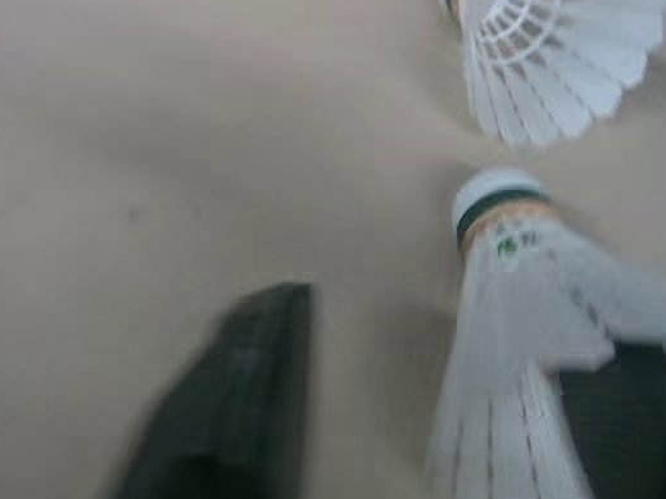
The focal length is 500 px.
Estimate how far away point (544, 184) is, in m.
0.143
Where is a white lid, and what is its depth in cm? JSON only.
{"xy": [495, 180], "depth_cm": 12.7}
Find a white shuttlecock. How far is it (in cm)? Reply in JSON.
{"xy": [561, 19], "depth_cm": 16.0}
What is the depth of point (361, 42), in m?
0.166
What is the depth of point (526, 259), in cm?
11.1
